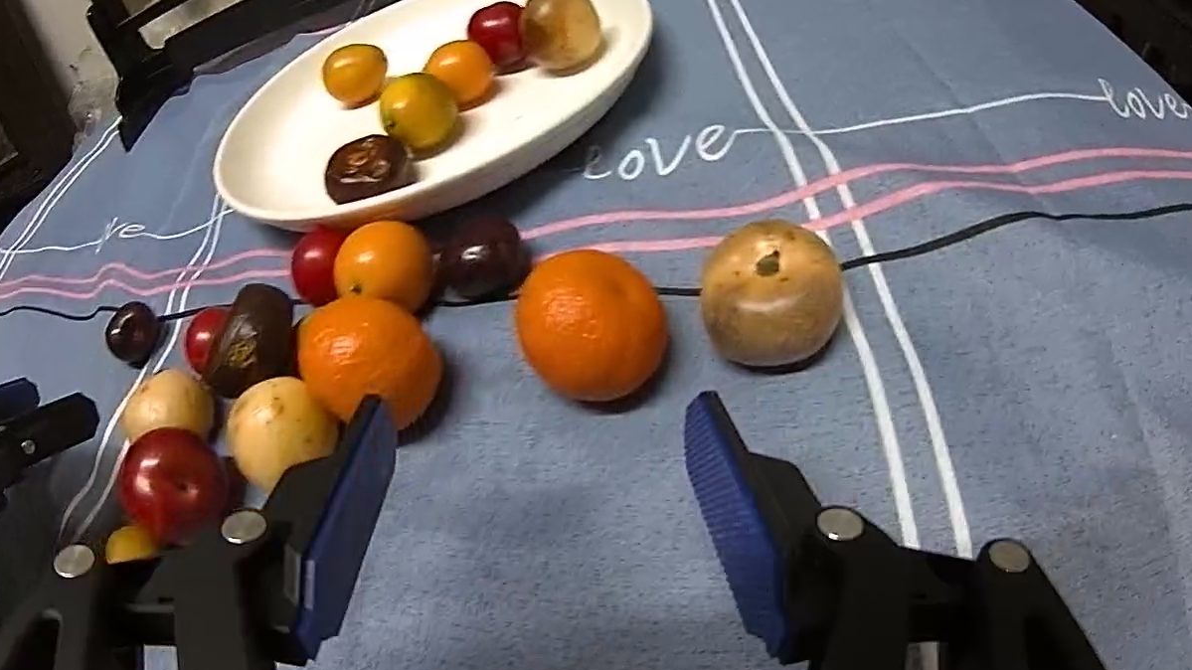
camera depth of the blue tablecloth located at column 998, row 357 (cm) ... 13.7
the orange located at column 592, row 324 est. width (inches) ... 1.6
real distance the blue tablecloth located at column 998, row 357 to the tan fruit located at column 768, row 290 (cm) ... 7.5
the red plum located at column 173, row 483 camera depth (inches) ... 6.3
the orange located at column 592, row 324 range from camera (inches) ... 6.2
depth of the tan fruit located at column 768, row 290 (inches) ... 6.1
